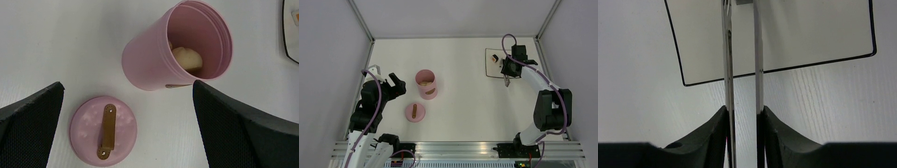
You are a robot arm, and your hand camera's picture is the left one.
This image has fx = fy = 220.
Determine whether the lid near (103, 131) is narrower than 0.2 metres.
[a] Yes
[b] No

[a] Yes

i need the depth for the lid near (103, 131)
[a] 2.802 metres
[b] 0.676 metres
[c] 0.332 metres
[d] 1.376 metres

[c] 0.332 metres

